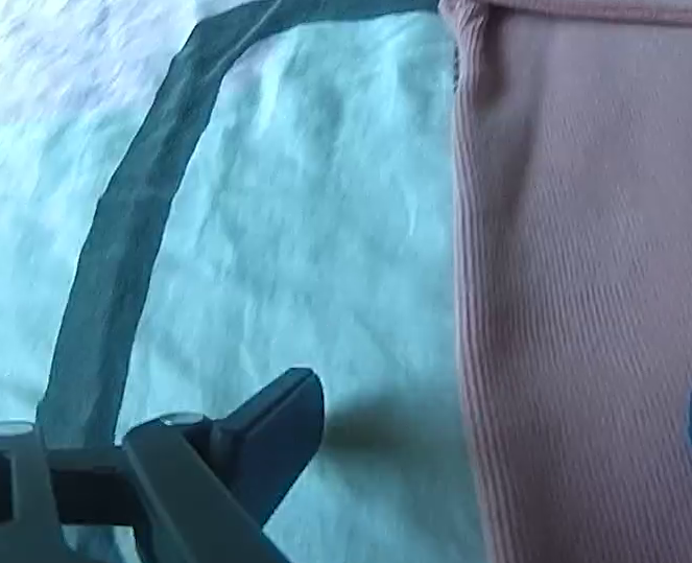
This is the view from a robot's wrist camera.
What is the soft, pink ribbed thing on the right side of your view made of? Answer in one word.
Fabric
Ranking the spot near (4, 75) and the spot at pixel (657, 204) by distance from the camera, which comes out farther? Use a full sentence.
Looking at the spot near (4, 75) and the spot at pixel (657, 204), the one further back is the spot near (4, 75).
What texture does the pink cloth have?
Fine ribbed lines
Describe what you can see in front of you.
A light turquoise cloth with a curved dark teal band and a whitish area at the top left fills much of the view. A pink ribbed piece of fabric lies over the right side. Dark gripper parts reach in from the bottom left.
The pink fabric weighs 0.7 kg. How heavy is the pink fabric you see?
0.7 kg
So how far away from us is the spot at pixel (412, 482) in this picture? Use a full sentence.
The spot at pixel (412, 482) lies at roughly 159 mm from the camera.
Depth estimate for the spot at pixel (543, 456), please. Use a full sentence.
Relative to the camera, the spot at pixel (543, 456) sits at a depth of 148 mm.
